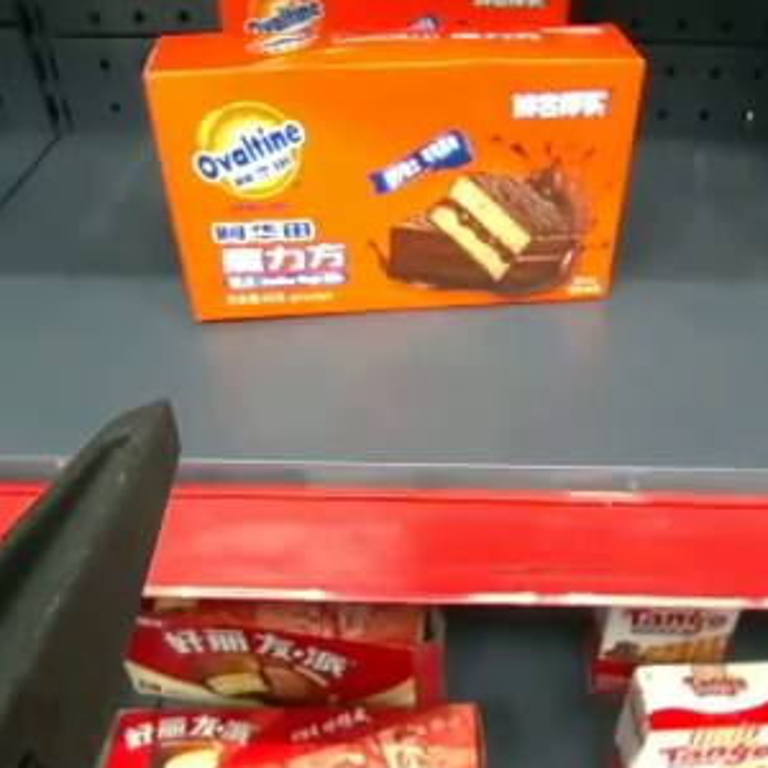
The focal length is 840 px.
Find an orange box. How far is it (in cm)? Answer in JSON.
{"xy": [400, 162], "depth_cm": 32.3}
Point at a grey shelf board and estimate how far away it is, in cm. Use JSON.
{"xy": [661, 390], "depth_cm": 33.0}
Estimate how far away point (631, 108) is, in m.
0.324
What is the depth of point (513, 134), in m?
0.324
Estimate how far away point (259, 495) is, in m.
0.286
